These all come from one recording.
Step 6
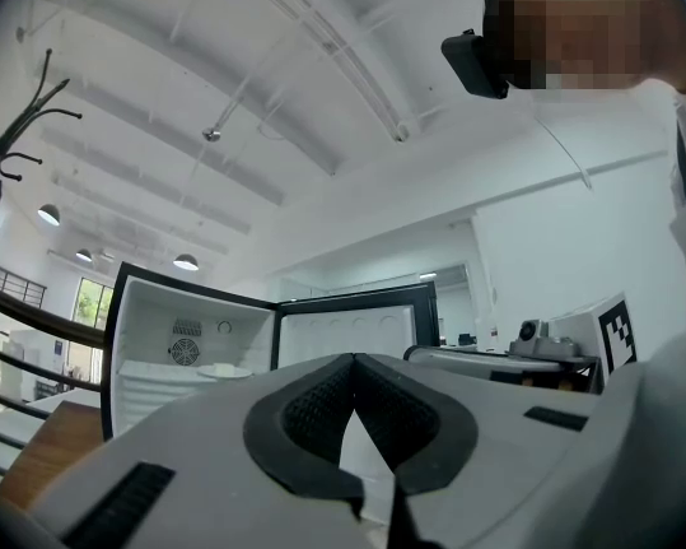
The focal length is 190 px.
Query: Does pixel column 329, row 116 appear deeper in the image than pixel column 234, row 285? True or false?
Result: False.
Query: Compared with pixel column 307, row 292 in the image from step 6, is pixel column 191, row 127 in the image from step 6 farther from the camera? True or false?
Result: False.
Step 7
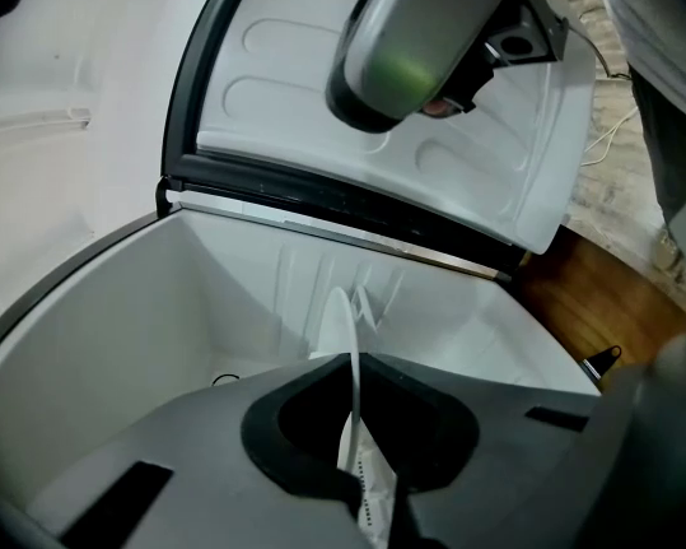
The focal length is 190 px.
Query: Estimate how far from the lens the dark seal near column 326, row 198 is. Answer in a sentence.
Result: The dark seal near column 326, row 198 lies at roughly 0.5 feet from the camera.
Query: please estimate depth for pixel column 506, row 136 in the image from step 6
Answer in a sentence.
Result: Pixel column 506, row 136 in the image from step 6 lies at roughly 5.1 feet from the camera.
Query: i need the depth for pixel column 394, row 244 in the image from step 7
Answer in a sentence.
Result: The distance from the camera to pixel column 394, row 244 in the image from step 7 is 0.7 feet.
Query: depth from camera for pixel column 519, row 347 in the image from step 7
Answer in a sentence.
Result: Judging by eye, pixel column 519, row 347 in the image from step 7 is 0.7 feet from the camera.
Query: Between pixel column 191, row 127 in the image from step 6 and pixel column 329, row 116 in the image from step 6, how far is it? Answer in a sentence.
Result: Measured point to point, pixel column 329, row 116 in the image from step 6 and pixel column 191, row 127 in the image from step 6 are 7.3 feet apart.
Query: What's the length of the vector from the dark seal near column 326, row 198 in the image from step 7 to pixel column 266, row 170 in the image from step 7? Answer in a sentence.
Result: Measured in 3D, the distance from the dark seal near column 326, row 198 in the image from step 7 to pixel column 266, row 170 in the image from step 7 is 0.2 feet.
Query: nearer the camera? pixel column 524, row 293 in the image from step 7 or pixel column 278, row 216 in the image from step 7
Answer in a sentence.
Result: In the depth comparison of pixel column 524, row 293 in the image from step 7 and pixel column 278, row 216 in the image from step 7, the closer one is pixel column 278, row 216 in the image from step 7.
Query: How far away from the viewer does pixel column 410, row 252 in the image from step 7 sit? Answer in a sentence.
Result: The distance between the lens and pixel column 410, row 252 in the image from step 7 is 0.7 feet.
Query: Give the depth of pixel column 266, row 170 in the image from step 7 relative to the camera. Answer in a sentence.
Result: The distance from the camera to pixel column 266, row 170 in the image from step 7 is 0.5 feet.
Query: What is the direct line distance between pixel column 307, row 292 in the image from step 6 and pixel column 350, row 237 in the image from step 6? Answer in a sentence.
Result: A straight line from pixel column 307, row 292 in the image from step 6 to pixel column 350, row 237 in the image from step 6 would be 7.4 feet long.
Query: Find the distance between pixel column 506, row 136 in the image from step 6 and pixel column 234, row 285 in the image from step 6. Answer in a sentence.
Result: The distance separating pixel column 506, row 136 in the image from step 6 and pixel column 234, row 285 in the image from step 6 is roughly 20.0 feet.
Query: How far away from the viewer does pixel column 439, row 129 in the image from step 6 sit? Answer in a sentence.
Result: Looking through the camera, pixel column 439, row 129 in the image from step 6 is about 7.0 feet away.
